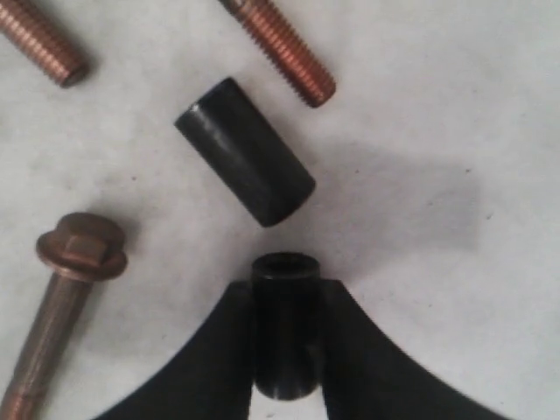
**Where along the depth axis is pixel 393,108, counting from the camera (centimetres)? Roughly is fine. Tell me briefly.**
Around 12 centimetres.

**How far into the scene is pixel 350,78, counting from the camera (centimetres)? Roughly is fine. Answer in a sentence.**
I'd say 12 centimetres.

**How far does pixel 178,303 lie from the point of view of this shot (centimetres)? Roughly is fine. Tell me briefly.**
Roughly 12 centimetres.

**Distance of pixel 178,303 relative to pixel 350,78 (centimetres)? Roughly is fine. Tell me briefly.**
Around 8 centimetres, point to point.

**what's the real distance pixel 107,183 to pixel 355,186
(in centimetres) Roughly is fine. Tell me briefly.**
Somewhere around 7 centimetres.

